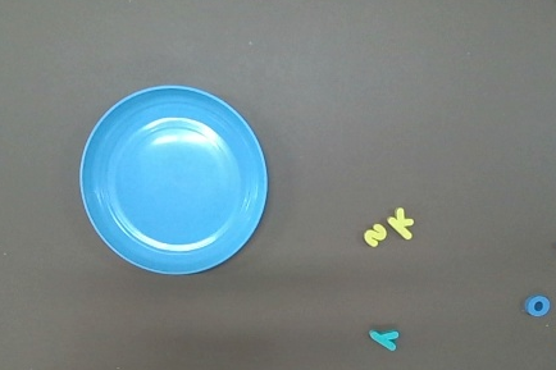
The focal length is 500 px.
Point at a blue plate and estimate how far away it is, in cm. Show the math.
Position in the image: (174, 170)
Opposite edges: (80, 179), (267, 179)
Size in the image = 267 - 80 = 187 px
True size ≈ 19.8 cm
Distance = focal length × true size / size in the image = 500 × 19.8 / 187 = 52.9 cm
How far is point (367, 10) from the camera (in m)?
0.513
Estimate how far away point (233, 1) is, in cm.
51.2
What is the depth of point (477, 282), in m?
0.567
